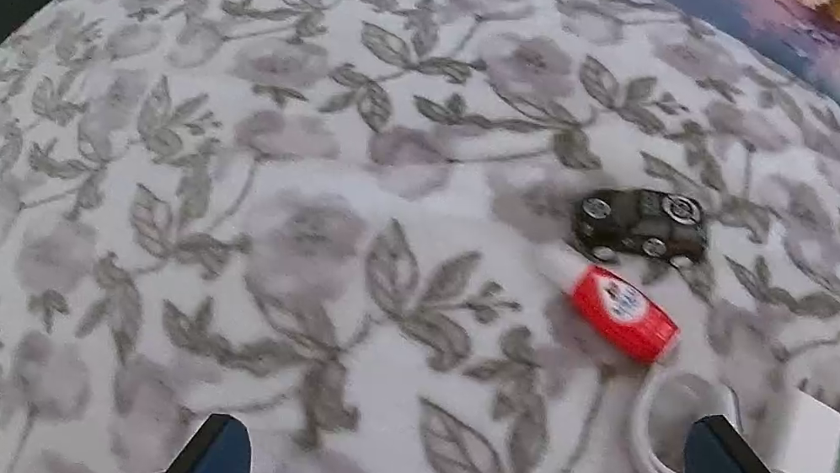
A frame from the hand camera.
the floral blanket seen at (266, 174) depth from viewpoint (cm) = 27.2
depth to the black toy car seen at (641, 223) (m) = 0.243
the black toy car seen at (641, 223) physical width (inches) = 1.3
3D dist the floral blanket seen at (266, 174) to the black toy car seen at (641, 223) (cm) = 20.3
